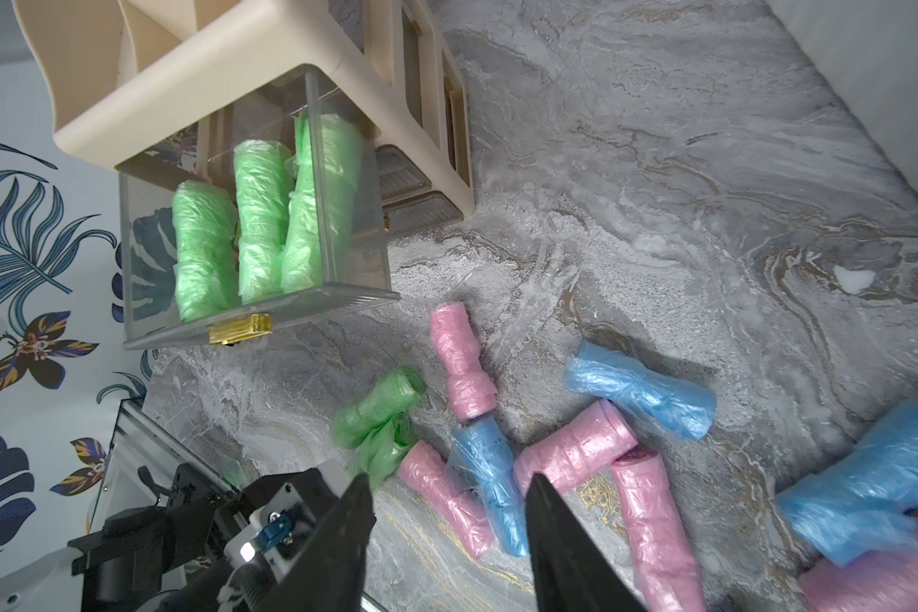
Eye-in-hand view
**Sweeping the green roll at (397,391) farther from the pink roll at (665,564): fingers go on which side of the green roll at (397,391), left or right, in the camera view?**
right

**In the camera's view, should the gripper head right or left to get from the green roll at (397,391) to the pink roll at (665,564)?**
right

